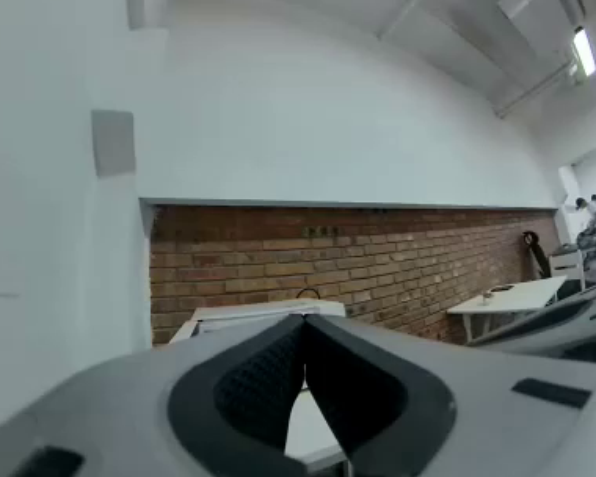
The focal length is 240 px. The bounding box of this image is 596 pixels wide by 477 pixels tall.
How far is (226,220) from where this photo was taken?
3.368 ft

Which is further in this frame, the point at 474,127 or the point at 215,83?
the point at 474,127

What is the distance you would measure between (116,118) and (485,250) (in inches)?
100.76

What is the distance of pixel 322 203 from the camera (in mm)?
1088

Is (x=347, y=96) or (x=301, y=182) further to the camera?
(x=347, y=96)

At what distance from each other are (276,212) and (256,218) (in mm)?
106

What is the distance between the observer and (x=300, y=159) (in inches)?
41.27

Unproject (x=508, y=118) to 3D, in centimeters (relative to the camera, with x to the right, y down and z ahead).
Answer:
(337.9, -178.1, 267.3)

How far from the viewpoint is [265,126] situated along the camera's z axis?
3.316ft

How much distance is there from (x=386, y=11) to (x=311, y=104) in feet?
4.875

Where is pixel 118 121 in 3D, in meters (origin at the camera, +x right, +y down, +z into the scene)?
(-0.587, -0.357, 0.597)

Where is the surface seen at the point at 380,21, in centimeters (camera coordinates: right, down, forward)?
(76.1, -195.3, 153.8)

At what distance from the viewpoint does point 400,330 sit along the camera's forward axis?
125.2cm

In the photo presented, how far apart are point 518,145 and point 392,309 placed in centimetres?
351.8

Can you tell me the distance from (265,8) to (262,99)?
95.0cm

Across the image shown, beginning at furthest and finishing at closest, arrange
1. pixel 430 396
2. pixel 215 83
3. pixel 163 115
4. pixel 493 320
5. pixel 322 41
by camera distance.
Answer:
pixel 322 41 > pixel 493 320 > pixel 215 83 > pixel 163 115 > pixel 430 396

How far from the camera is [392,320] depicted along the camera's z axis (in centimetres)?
124.7

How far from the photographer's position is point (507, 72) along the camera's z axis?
2.029 meters

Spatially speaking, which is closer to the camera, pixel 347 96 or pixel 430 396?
pixel 430 396

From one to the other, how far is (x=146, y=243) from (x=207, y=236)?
0.828ft

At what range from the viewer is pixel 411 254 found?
139.7cm

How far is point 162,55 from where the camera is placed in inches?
29.76

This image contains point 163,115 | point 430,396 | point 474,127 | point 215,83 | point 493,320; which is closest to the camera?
point 430,396
